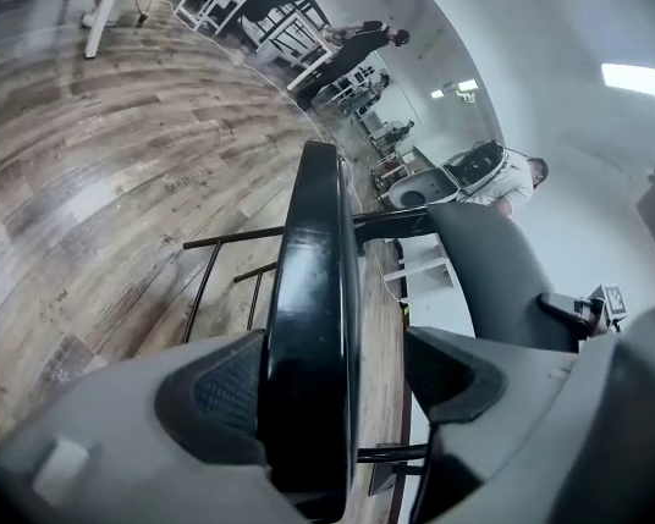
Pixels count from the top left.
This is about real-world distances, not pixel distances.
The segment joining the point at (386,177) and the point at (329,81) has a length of 2.66 m.
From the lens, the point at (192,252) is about 0.62 m away.
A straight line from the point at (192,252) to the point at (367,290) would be 1.41 m long.
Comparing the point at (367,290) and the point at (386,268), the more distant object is the point at (386,268).
